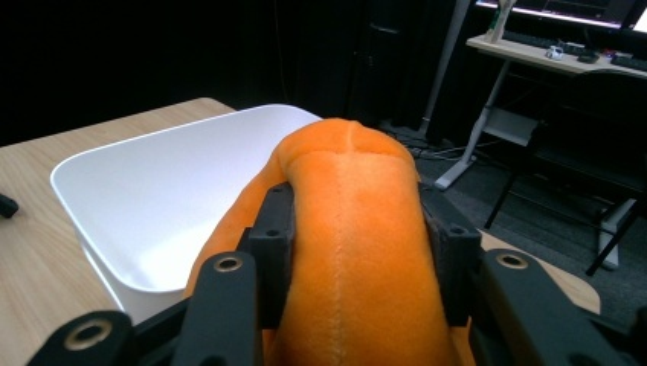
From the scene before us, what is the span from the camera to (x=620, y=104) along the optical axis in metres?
1.062

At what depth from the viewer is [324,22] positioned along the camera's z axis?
4.985 feet

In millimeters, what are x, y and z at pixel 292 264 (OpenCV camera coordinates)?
(-7, 19, 77)

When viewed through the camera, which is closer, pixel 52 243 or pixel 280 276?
pixel 280 276

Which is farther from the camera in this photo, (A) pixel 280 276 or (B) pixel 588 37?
(B) pixel 588 37

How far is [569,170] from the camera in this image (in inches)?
48.38

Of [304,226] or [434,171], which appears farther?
[434,171]

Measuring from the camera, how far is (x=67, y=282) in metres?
0.334

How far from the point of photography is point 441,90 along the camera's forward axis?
1.963 meters

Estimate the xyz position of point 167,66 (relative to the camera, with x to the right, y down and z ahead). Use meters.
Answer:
(-0.586, -0.438, 1.241)

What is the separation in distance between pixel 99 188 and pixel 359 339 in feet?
0.981

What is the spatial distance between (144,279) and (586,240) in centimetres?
180.3

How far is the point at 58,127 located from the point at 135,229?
0.999 m

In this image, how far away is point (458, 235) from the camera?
7.3 centimetres

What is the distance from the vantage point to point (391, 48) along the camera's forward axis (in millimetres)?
1732

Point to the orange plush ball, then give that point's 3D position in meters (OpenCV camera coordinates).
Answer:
[359, 229], at (0.009, 0.011, 0.078)

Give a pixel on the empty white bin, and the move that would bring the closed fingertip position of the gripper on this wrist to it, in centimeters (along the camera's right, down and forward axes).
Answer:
(153, 199), offset (-18.1, 1.0, 22.2)

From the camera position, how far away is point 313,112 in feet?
5.846

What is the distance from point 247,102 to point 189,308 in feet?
5.365
